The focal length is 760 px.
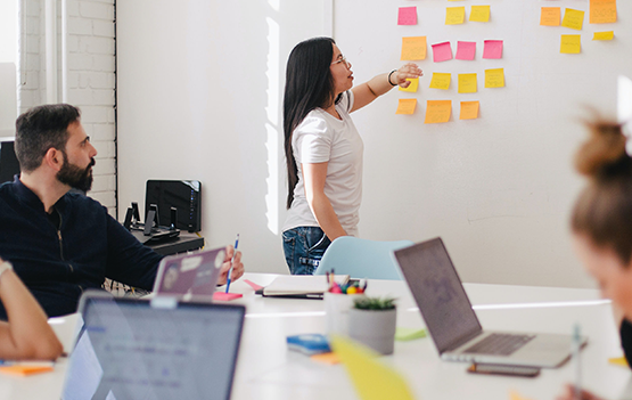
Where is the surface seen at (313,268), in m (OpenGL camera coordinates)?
(-0.01, -0.28, -3.10)

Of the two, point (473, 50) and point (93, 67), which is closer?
point (473, 50)

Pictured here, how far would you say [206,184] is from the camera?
4097 mm

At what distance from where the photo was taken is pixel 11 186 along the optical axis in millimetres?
2363

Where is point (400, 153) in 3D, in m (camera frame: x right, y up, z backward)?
(0.40, 0.22, -3.61)

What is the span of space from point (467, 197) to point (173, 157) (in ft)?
5.41

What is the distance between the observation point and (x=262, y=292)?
2.30 metres

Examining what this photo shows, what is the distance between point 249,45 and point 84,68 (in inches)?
35.8

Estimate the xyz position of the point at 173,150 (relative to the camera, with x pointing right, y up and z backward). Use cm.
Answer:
(-78, 27, -418)

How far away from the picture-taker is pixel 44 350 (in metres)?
1.64

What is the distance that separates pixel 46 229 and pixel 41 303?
225 millimetres

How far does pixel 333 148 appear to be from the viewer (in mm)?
3022

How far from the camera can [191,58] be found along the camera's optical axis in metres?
4.09

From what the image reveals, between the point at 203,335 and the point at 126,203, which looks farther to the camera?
the point at 126,203

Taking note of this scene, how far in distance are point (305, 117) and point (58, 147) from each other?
1.01 metres

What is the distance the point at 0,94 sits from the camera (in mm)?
3751

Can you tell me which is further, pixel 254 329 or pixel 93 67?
pixel 93 67

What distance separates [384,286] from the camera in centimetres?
237

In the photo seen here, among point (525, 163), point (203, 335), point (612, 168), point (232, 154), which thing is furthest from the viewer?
point (232, 154)

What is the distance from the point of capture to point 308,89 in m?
3.07

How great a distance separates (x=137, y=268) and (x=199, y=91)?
1746 millimetres

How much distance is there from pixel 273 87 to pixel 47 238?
1786 mm

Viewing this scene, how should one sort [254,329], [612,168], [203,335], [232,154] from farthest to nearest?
1. [232,154]
2. [254,329]
3. [203,335]
4. [612,168]
